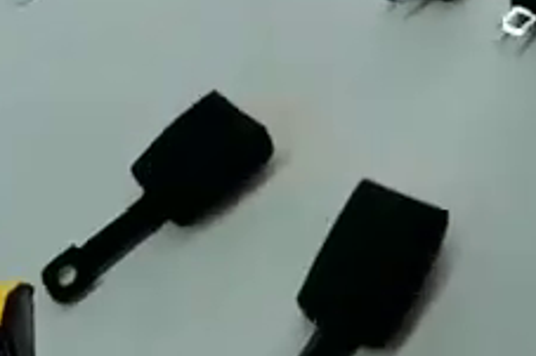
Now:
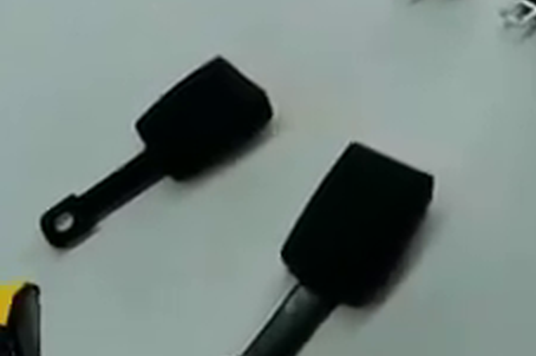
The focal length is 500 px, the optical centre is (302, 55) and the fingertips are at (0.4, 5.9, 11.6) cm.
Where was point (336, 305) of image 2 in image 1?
[356, 348]
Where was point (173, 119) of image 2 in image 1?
[170, 161]
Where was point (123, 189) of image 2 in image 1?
[125, 239]
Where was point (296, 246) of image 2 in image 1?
[312, 291]
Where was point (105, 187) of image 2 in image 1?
[105, 237]
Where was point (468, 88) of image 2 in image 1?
[470, 107]
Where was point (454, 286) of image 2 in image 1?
[472, 323]
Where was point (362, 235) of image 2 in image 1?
[379, 277]
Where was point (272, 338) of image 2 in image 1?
out of view
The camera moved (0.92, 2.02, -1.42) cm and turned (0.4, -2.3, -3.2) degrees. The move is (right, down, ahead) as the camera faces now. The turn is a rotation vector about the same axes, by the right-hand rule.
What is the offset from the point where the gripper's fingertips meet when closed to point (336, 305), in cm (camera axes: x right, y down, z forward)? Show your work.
Match in image 1: (356, 348)
Lens distortion: too large to triangulate
Depth by eye ≈ 21.4 cm
Right of the camera ≈ 1.6 cm
Down from the camera ≈ 11.7 cm
From the fingertips = (right, down, depth) − fingertips = (1.6, 11.7, 21.4) − (0.4, 5.9, 11.6) = (1.2, 5.8, 9.8) cm
Between the fingers? no
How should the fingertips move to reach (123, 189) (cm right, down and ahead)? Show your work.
Match in image 1: (125, 239)
Lens distortion: too large to triangulate
Depth by eye ≈ 26.8 cm
Right of the camera ≈ -10.3 cm
Down from the camera ≈ 7.7 cm
From the fingertips = (right, down, depth) − fingertips = (-10.3, 7.7, 26.8) − (0.4, 5.9, 11.6) = (-10.7, 1.8, 15.2) cm
Between the fingers? no
